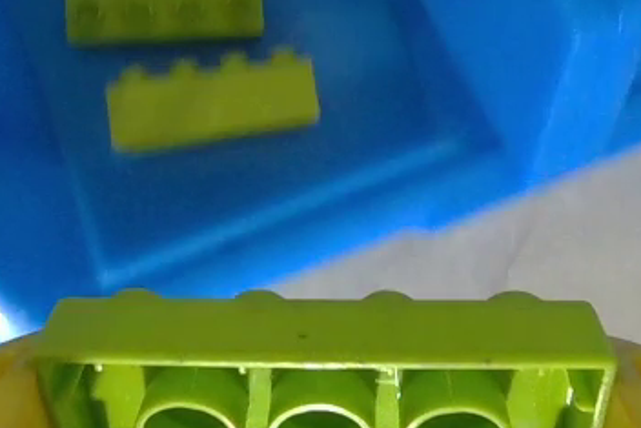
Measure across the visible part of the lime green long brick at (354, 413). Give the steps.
True size ≈ 6.4 cm
Edge pixels: (48, 406), (602, 420)
Apparent size = √((602 − 48)² + (420 − 406)²) = 554 px
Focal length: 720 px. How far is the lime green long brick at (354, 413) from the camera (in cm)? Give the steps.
Distance = focal length × true size / apparent size = 720 × 6.4 / 554 = 8.3 cm
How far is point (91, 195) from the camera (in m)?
0.240
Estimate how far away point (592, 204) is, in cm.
26.7
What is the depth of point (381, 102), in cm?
25.7
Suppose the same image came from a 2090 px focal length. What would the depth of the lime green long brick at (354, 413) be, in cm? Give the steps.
Distance = focal length × true size / apparent size = 2090 × 6.4 / 554 = 24.1 cm
